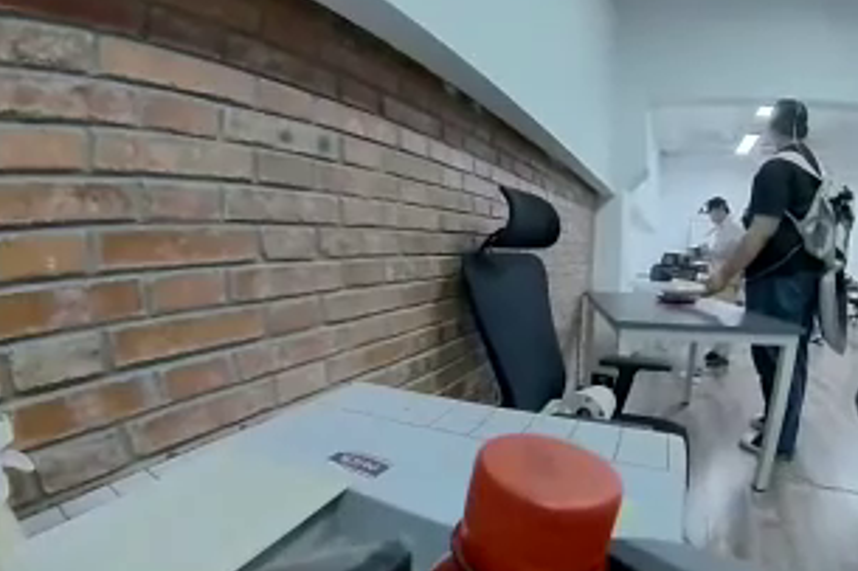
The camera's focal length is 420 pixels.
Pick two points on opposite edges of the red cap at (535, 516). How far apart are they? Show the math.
True size ≈ 3.3 cm
Edges: (467, 499), (612, 535)
Size in the image = sqrt((612 - 467)^2 + (535 - 499)^2) = 149 px
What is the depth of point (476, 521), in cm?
9.0
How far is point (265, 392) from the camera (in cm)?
64.0
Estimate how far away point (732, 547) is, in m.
1.420
